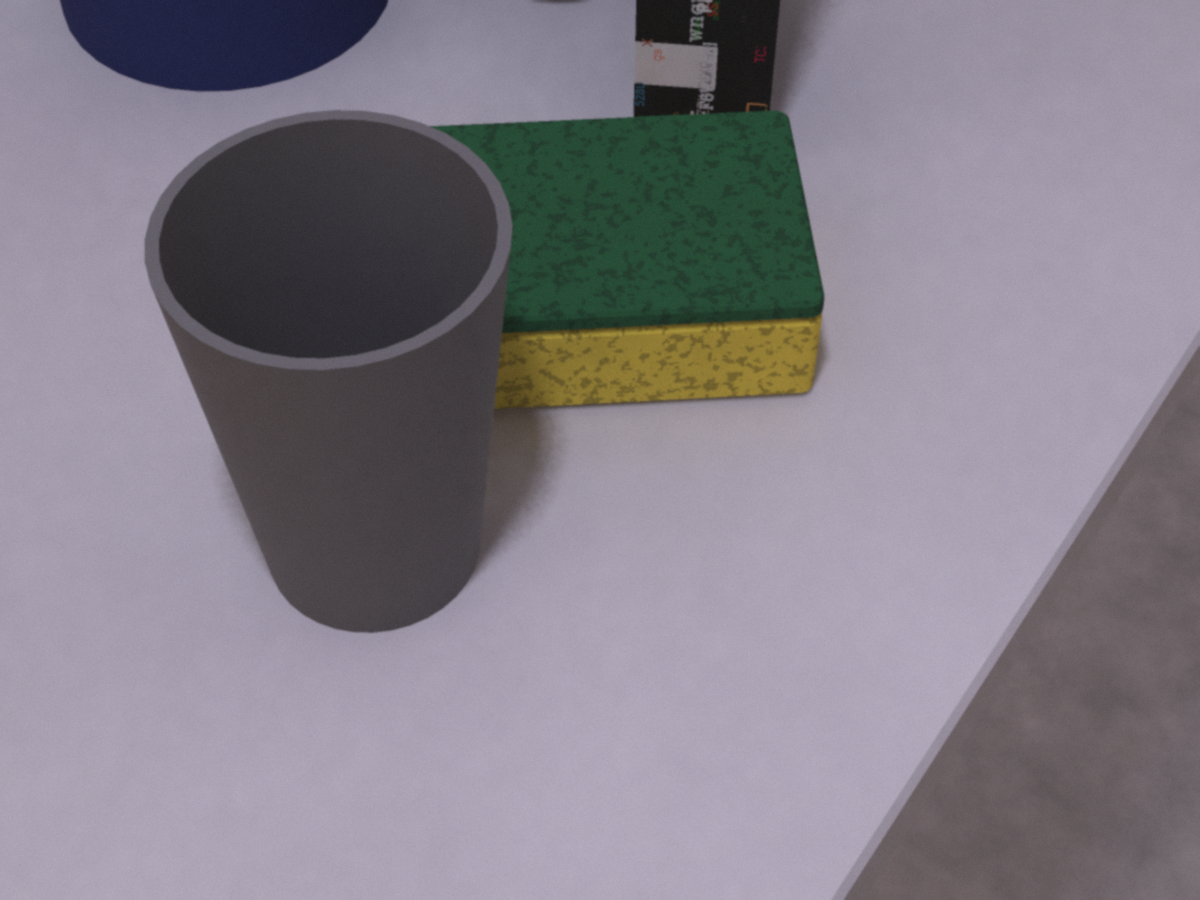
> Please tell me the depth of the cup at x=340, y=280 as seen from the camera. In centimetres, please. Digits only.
45.8
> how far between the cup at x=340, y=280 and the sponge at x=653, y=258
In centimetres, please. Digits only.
8.8
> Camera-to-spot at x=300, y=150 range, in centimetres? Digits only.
43.0
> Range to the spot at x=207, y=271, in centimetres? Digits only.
42.9
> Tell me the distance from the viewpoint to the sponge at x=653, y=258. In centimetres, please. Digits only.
50.2
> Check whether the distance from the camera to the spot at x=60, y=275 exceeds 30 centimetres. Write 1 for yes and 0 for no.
1
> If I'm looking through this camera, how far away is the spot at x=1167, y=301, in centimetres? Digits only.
54.3
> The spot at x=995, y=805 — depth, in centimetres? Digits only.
147.1
